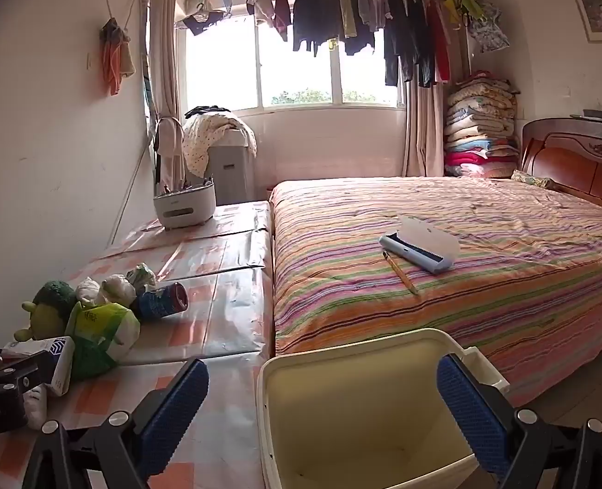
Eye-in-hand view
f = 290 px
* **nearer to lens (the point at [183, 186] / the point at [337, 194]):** The point at [337, 194]
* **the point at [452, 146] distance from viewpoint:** 8 ft
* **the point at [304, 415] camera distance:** 1 ft
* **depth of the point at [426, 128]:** 8 ft
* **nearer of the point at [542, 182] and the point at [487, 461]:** The point at [487, 461]
